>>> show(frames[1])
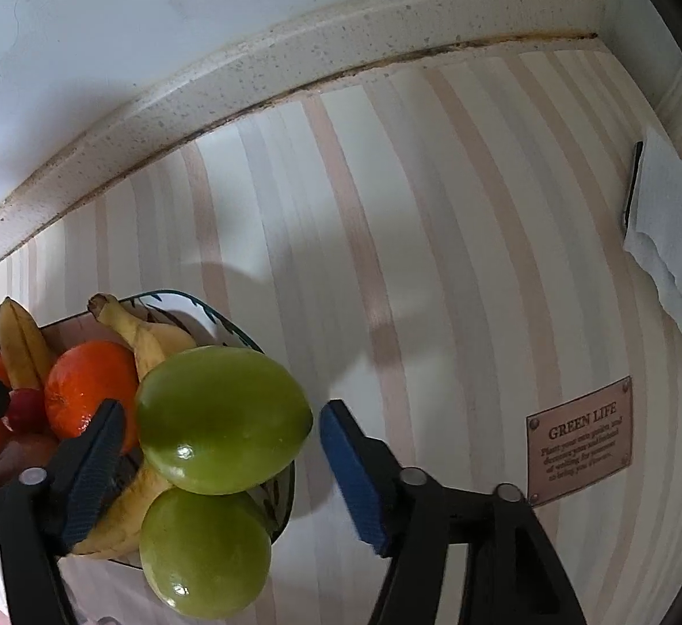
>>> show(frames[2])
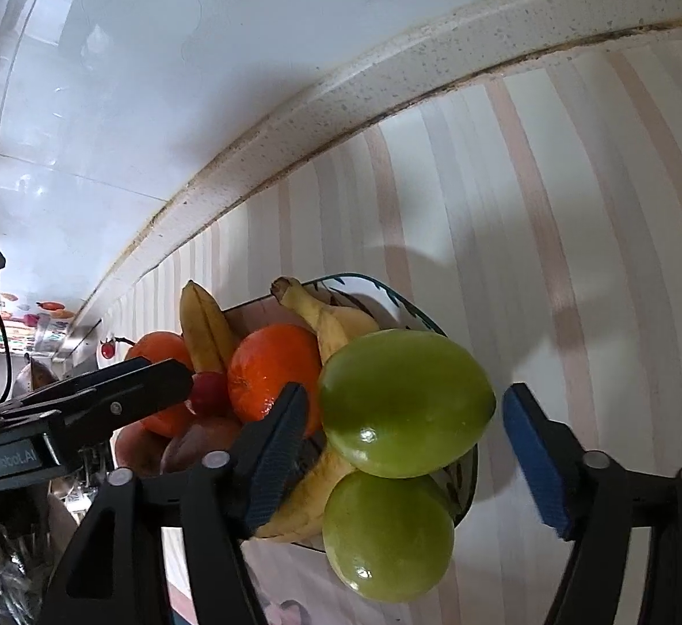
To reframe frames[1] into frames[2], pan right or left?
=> Left
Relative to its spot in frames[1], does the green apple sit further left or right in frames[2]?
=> Right
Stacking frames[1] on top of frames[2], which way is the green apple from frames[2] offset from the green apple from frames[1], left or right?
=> Right
